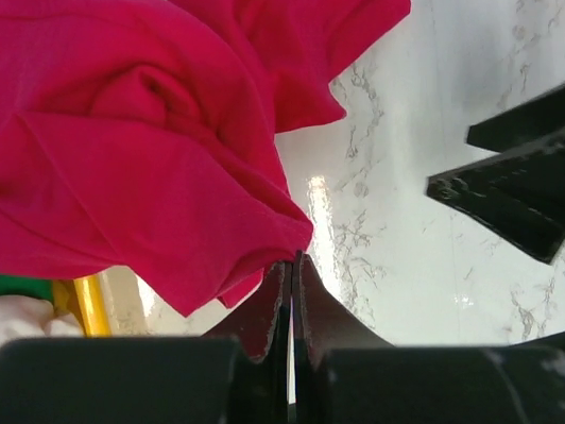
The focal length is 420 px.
the spot at 464,145/the spot at 170,82 closer to camera: spot at 170,82
the spot at 45,327 depth estimate (centimetres): 21.9
range to the spot at 310,176 (centimetres): 32.6
direct distance the spot at 310,176–the spot at 464,145 (centimetres): 13.8
